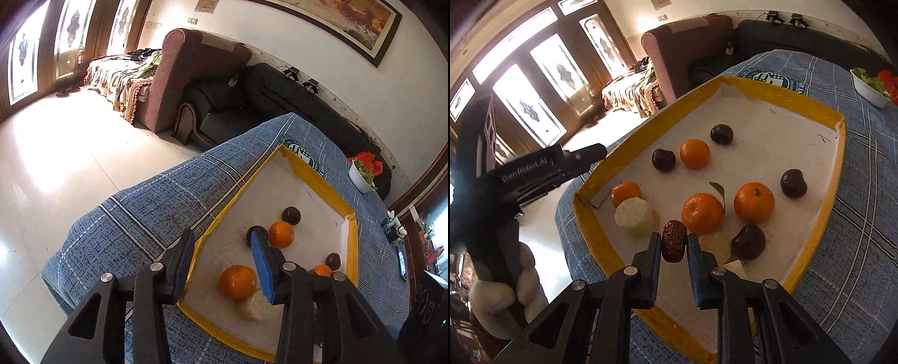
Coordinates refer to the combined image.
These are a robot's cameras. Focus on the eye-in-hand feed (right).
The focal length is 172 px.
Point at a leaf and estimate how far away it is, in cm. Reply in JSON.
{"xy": [719, 190], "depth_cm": 17.3}
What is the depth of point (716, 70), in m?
0.96
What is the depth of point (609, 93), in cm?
195.1
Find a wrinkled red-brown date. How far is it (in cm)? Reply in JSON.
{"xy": [673, 244], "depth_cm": 11.1}
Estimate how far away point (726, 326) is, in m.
0.04
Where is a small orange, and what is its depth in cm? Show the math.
Pixel: (625, 192)
Endpoints: (610, 197), (639, 187)
Size in the image = √((639 - 610)² + (197 - 187)²) = 31 px
Physical size ≈ 3.3 cm
Distance from the camera = focal length × physical size / size in the image = 172 × 3.3 / 31 = 18.3 cm
